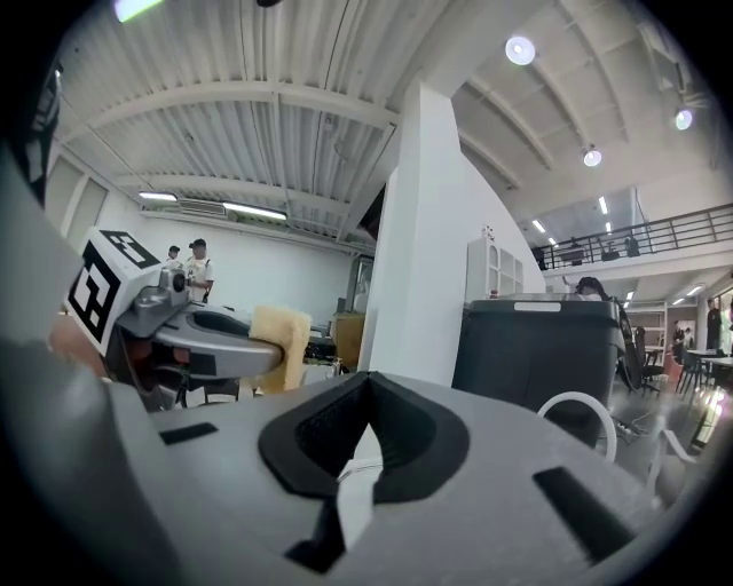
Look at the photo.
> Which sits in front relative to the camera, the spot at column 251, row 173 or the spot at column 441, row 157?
The spot at column 441, row 157
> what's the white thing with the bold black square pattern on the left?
it's a cube with fiducial markers printed on its faces.
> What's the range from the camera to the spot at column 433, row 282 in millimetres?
542 mm
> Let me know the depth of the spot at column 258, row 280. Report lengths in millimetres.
3463 mm
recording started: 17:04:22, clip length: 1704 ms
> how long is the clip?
the clip is 1704 ms long.
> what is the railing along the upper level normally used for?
keeping people from falling
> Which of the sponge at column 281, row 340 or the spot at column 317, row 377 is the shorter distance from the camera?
The sponge at column 281, row 340
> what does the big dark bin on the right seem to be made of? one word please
plastic
